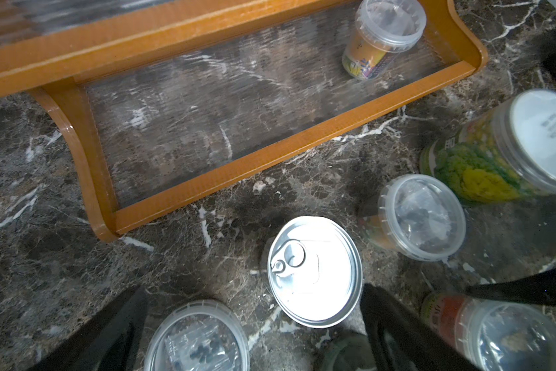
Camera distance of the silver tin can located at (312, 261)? Its depth is about 176 millimetres.
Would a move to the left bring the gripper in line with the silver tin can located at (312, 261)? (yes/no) no
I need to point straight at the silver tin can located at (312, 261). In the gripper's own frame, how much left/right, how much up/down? Move the gripper 45 millimetres to the right and 51 millimetres down.
